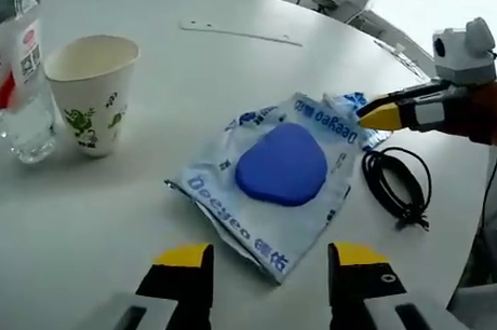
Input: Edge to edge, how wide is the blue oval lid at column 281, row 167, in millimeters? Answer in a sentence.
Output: The true width of the blue oval lid at column 281, row 167 is 70 millimeters.
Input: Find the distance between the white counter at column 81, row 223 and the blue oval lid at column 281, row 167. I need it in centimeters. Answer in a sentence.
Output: Measured point to point, the white counter at column 81, row 223 and the blue oval lid at column 281, row 167 are 16.8 centimeters apart.
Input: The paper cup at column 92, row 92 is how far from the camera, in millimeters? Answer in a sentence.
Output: From where the picture was taken, the paper cup at column 92, row 92 is about 103 millimeters away.
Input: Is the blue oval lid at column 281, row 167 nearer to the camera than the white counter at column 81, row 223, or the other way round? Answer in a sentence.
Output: Of the blue oval lid at column 281, row 167 and the white counter at column 81, row 223, the one nearer the lens is the white counter.
